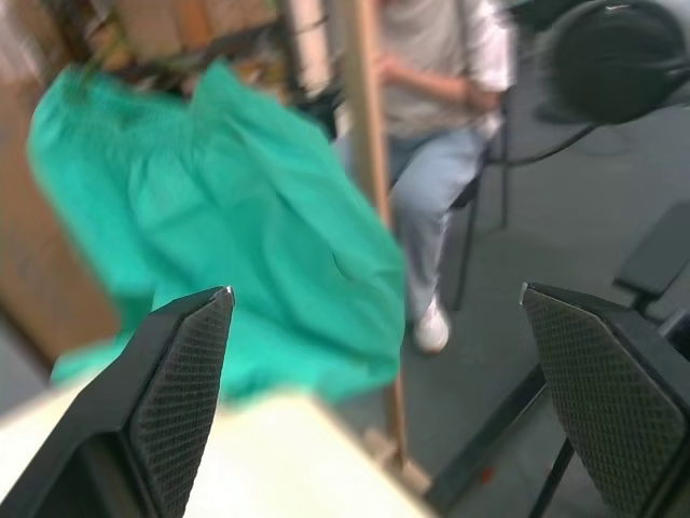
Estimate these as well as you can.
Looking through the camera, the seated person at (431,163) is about 104.6 cm away.
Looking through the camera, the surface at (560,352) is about 8.9 cm away.
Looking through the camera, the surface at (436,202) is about 103.5 cm away.
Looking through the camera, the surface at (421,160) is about 105.5 cm away.
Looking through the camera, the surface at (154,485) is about 6.3 cm away.
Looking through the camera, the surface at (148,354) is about 6.9 cm away.
